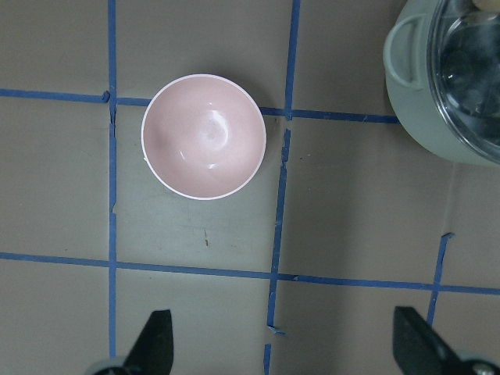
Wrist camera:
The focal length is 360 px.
**Question:** Relative to the lid, is steering to the right a move toward or away from it?
**Answer:** Toward.

**Question:** Would cropping away the left half of this picture keep the lid in view?
**Answer:** Yes.

